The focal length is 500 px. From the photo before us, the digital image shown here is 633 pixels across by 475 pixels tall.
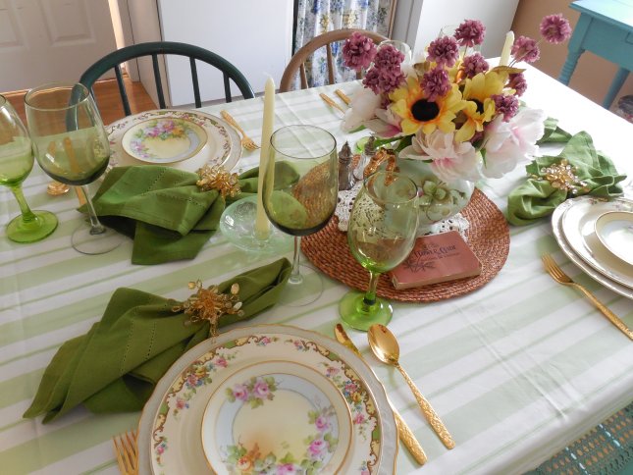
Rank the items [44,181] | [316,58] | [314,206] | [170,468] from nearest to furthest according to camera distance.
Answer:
[170,468]
[314,206]
[44,181]
[316,58]

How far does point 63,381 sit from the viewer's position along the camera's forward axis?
57 cm

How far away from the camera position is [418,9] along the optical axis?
2.46 meters

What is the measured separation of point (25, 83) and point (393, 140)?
2.61m

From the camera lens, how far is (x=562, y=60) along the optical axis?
2.64 m

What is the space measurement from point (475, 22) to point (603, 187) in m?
0.42

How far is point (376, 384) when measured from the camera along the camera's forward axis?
23.5 inches

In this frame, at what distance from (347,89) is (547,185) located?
551 mm

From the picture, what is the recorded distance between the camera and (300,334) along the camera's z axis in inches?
25.1

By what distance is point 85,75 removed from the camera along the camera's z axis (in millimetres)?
1158

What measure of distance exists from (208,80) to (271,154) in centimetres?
193

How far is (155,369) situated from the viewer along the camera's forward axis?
0.61 m

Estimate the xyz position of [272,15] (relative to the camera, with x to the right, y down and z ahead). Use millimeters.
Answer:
(-205, -1034, 2309)

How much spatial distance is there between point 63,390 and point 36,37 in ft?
8.43

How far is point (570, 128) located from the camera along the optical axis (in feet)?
3.88

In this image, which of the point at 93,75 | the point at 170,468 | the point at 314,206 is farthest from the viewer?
the point at 93,75

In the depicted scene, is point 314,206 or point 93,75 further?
point 93,75

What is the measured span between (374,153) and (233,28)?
5.22ft

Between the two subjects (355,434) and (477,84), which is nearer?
(355,434)

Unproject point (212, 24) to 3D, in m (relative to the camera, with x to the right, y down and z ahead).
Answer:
(-0.46, -0.95, 2.20)

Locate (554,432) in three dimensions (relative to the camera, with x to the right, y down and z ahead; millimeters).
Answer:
(289, 236, 601)

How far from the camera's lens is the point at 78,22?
258cm

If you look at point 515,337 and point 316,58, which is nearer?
point 515,337
